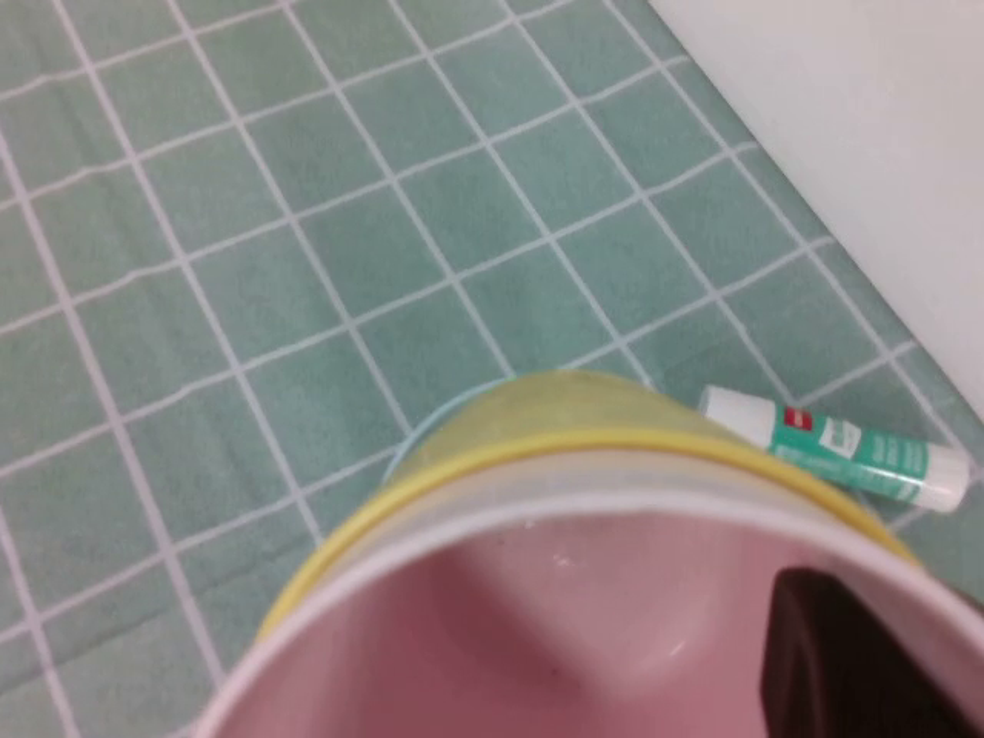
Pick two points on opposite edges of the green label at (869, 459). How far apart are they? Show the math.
True size ≈ 5.0 cm
Opposite edges: (774, 434), (924, 474)
Size in pixels = √((924 − 774)² + (474 − 434)²) = 155 px
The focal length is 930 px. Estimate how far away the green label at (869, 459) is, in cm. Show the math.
Distance = focal length × true size / size in pixels = 930 × 5.0 / 155 = 30.0 cm
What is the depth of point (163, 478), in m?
0.301
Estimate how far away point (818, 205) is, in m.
0.369
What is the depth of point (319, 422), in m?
0.315
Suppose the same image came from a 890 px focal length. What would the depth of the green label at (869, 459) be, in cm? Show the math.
Distance = focal length × true size / size in pixels = 890 × 5.0 / 155 = 28.7 cm
